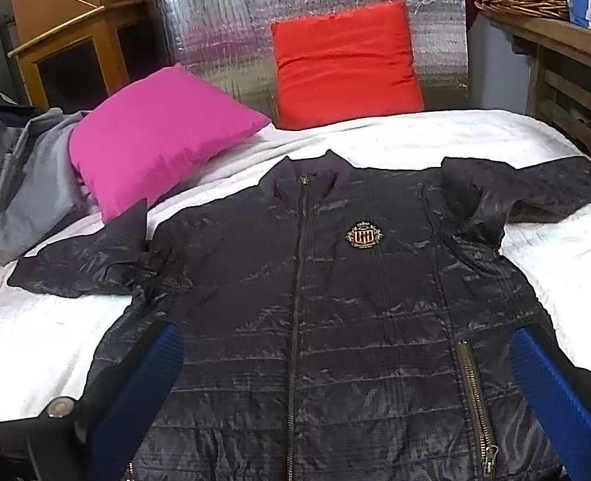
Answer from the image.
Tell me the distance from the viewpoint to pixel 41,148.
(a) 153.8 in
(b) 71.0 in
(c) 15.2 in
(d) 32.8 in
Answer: (d) 32.8 in
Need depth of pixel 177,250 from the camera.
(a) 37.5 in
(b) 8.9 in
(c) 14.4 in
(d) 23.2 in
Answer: (d) 23.2 in
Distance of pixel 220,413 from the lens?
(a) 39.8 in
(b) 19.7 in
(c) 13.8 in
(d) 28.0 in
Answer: (c) 13.8 in
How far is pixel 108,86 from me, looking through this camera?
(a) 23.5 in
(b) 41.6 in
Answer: (b) 41.6 in
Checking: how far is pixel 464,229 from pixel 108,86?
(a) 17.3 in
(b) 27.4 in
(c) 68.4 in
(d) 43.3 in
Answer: (d) 43.3 in
